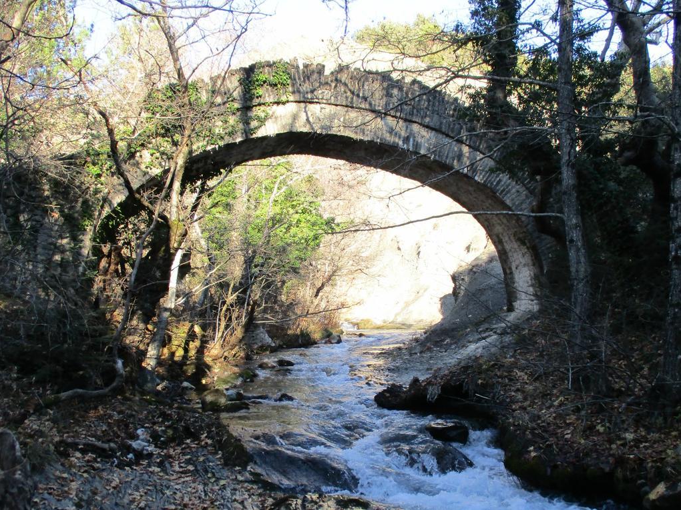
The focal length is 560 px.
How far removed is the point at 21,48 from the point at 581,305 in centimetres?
902

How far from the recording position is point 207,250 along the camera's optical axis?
42.0 feet

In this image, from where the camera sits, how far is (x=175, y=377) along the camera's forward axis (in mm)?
10859

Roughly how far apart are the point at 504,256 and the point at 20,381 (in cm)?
886

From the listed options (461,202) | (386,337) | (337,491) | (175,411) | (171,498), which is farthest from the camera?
(386,337)

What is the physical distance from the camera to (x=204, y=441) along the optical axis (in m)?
6.75

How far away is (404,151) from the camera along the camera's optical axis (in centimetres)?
1042

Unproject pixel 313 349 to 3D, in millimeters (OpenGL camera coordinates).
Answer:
(-867, -3039, -18000)

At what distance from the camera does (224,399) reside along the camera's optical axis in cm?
924

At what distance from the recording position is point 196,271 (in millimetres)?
15820

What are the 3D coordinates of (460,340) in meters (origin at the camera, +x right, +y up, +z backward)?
(2.76, -1.97, -12.95)

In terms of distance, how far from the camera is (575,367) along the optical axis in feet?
19.8

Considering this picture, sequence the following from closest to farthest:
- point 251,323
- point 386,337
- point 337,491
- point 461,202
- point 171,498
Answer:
point 171,498
point 337,491
point 461,202
point 251,323
point 386,337

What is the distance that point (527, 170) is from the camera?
10102mm

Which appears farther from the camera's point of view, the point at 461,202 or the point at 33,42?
the point at 461,202

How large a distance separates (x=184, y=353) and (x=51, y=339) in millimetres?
5241

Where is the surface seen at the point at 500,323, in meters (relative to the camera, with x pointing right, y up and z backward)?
(3.35, -1.43, -11.77)

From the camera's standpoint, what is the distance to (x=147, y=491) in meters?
5.19

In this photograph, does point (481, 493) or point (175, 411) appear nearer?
point (481, 493)

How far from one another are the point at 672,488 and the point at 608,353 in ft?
6.73

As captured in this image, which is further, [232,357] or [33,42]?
[232,357]

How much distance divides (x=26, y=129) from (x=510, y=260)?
8.84 meters

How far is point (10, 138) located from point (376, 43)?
16.7 ft
